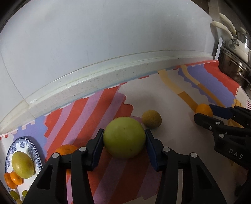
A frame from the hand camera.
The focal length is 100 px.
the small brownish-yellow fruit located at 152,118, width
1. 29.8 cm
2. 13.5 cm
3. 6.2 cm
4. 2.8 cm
4

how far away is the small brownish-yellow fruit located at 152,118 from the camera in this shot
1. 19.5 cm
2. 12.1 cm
2

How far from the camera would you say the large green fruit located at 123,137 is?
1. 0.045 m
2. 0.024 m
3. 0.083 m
3

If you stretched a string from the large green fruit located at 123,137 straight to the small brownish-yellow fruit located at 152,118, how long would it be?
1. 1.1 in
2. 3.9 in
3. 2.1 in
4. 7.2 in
3

